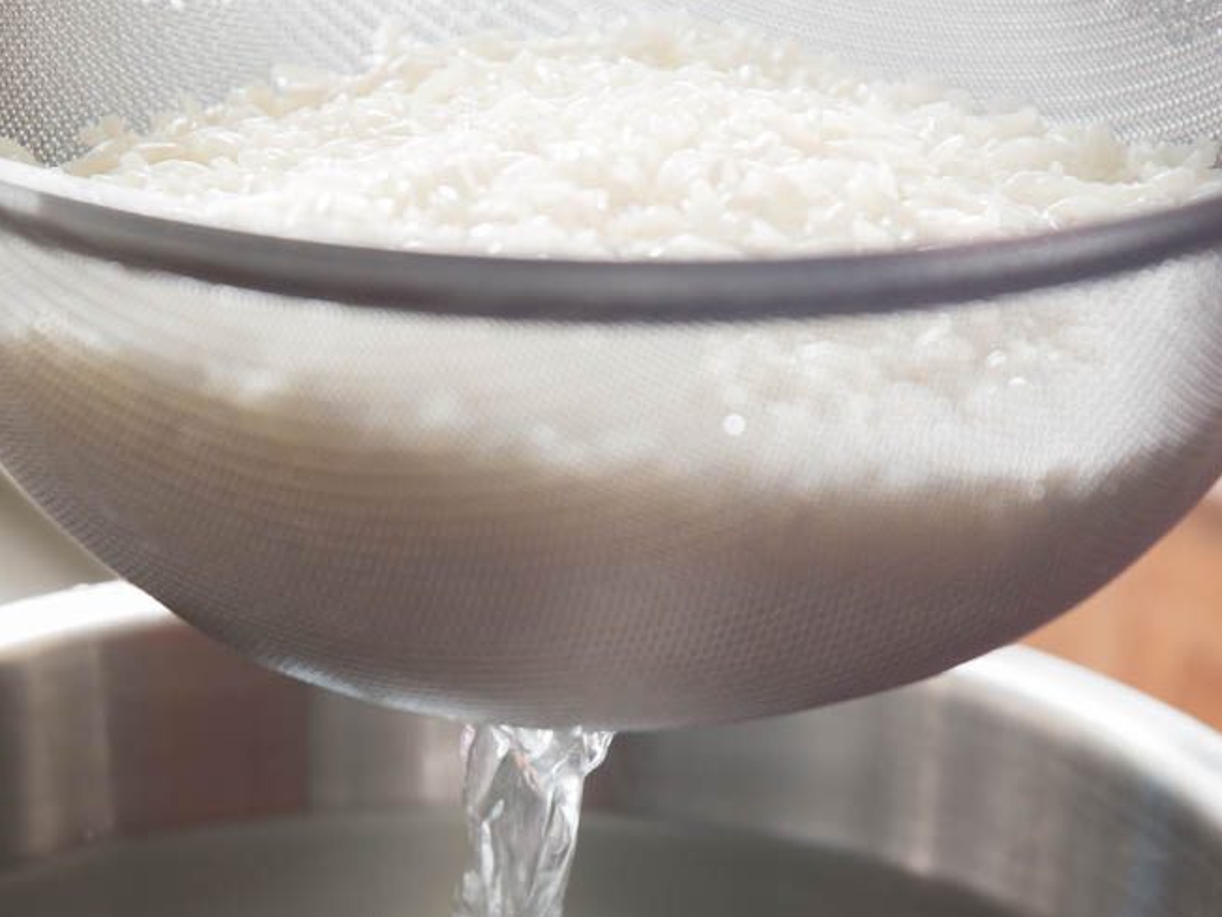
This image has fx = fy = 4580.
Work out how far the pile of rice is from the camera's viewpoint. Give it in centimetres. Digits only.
48.6
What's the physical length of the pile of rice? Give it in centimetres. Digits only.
12.6
